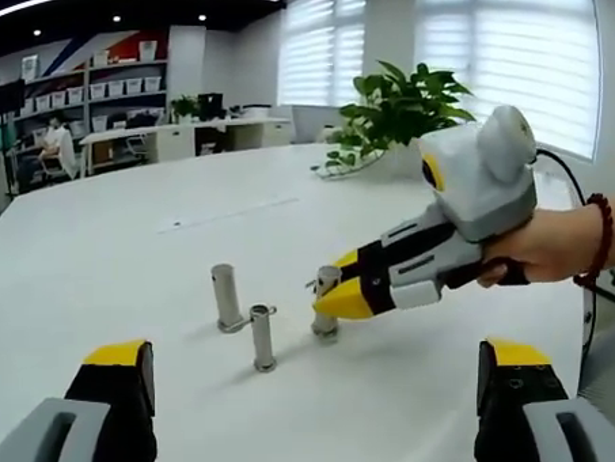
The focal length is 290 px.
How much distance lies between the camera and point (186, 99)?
308.1 cm

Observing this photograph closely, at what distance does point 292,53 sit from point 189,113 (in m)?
2.055

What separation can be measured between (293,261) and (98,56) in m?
5.683

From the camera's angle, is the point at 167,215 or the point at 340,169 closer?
the point at 167,215

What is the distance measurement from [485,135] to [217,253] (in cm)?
34.8

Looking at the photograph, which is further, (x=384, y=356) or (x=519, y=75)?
(x=519, y=75)

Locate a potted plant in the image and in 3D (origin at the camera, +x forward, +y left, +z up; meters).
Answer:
(401, 113), at (0.731, -0.264, 0.328)

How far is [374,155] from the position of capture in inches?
32.14

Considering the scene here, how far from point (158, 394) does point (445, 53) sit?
300.7cm

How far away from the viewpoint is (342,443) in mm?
157

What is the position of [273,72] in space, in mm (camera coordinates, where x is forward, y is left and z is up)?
(4464, 598, 2758)

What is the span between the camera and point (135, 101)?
413.5 centimetres

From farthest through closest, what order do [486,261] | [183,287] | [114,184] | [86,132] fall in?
1. [86,132]
2. [114,184]
3. [183,287]
4. [486,261]

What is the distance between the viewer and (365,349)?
0.242m

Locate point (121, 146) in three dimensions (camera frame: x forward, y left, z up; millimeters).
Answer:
(3695, 2935, 1303)

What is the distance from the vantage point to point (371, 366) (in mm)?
224

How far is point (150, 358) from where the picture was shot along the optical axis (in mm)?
96

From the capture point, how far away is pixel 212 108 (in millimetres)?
3547
